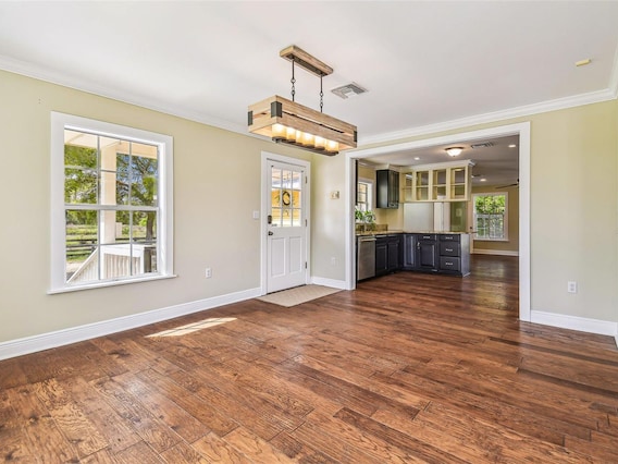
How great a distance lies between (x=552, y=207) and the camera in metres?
3.59

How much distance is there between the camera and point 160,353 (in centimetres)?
282

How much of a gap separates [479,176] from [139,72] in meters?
8.98

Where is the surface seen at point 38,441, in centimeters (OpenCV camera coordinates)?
(-139, 107, 169)

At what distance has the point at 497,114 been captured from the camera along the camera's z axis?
3.94 m

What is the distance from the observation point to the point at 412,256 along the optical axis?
7442 millimetres

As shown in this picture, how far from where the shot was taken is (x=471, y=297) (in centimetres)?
491

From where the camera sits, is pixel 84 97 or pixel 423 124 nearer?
pixel 84 97

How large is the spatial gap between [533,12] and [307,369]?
2.83 meters

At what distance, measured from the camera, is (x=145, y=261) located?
149 inches

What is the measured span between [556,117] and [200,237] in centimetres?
426

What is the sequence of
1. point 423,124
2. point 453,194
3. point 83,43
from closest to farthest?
point 83,43 < point 423,124 < point 453,194

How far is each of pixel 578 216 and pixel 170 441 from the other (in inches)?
161

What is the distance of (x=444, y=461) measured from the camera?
1549 mm

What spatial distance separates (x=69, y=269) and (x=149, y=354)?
1.21 meters

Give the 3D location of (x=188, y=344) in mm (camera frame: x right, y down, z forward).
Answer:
(-1102, 1031, 3027)

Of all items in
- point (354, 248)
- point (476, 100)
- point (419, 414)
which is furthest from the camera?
point (354, 248)

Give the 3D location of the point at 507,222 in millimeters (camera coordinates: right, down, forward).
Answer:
(6447, -299, 10819)

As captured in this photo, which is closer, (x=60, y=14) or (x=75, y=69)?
(x=60, y=14)

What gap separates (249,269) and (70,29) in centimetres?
327

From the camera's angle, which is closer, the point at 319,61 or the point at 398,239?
the point at 319,61

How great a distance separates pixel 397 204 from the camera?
778 cm

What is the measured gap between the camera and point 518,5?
2.01 metres
